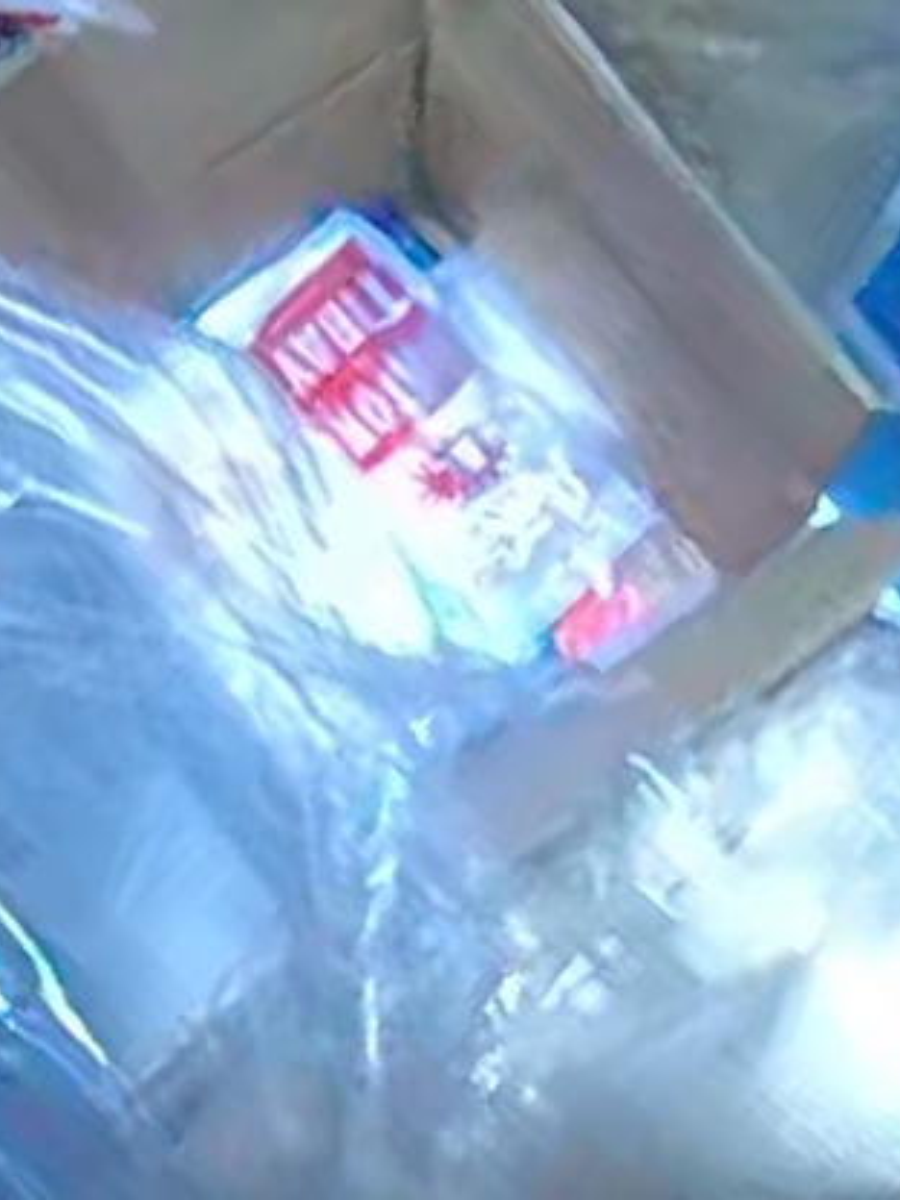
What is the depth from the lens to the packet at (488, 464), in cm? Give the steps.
Edge pixels: (286, 246), (650, 636)
Physical size across the view: about 22.4 cm
Apparent size = sqrt((650 - 286)^2 + (636 - 246)^2) = 533 px
Focal length: about 2000 px
Distance from the camera = focal length * physical size / apparent size = 2000 * 22.4 / 533 = 84.1 cm
